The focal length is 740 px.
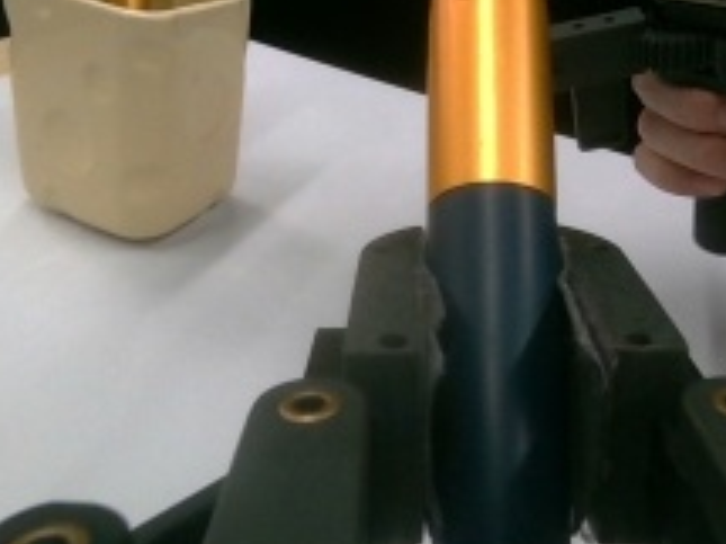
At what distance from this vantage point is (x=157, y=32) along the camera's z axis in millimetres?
291

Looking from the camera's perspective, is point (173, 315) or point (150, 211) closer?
point (173, 315)

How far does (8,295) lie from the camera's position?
304 millimetres

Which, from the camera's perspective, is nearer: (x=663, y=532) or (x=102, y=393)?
(x=663, y=532)

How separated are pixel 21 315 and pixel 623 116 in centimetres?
23.8

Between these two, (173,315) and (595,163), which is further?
(595,163)

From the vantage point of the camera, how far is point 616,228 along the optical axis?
0.441 m

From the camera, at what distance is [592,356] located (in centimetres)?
6.9

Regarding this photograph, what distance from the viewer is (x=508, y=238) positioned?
0.080 m

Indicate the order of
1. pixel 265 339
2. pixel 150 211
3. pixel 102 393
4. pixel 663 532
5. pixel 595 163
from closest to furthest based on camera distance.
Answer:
pixel 663 532, pixel 102 393, pixel 265 339, pixel 150 211, pixel 595 163

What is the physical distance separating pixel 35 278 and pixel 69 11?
0.110m

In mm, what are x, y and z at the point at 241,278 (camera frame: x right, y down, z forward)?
(-55, 3, 339)

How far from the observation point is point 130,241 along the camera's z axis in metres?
0.349

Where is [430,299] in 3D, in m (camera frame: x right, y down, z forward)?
(0.007, 0.003, 0.079)

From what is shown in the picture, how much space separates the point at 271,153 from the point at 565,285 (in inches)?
15.29

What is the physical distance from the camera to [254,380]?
0.286 m

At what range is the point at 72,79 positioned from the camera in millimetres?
306

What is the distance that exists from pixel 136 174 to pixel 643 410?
0.290m

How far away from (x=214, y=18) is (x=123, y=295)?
0.407ft

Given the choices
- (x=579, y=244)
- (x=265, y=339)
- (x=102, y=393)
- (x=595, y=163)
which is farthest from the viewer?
(x=595, y=163)

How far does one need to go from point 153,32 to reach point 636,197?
1.097 feet

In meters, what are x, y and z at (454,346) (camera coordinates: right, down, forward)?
(0.010, 0.008, 0.079)

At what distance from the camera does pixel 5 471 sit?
0.235 metres
